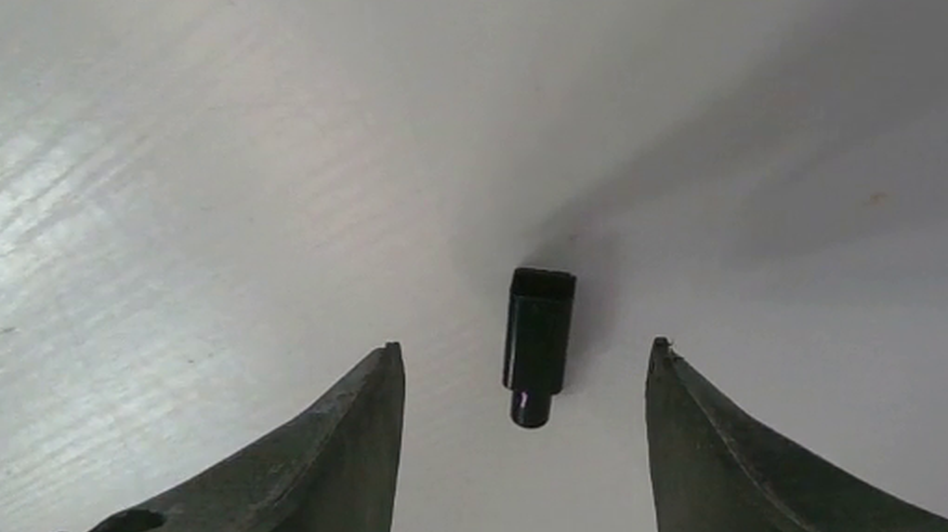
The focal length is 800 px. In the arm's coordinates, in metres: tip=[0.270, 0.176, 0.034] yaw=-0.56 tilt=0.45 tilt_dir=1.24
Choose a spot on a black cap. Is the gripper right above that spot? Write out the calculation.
Black cap: pixel (541, 287)
Spot straight below the gripper: (534, 324)
Offset right in the picture ≈ 0.002 m
Offset up in the picture ≈ 0.007 m
Picture right, in the arm's axes = (cos(yaw), sin(yaw)) = (cos(-0.56), sin(-0.56)) = (0.847, -0.531)
Picture up, in the arm's axes = (-sin(yaw), cos(yaw)) = (0.531, 0.847)
Move = offset right × picture right + offset up × picture up = 0.002 × (0.847, -0.531) + 0.007 × (0.531, 0.847) = (0.005, 0.005) m
New position = tip + move = (0.270, 0.176) + (0.005, 0.005) = (0.275, 0.181) m
Distance to move = √(0.005² + 0.005²) = 0.007 m
Lined up (within 0.02 m)? 0.007 < 0.02, so yes
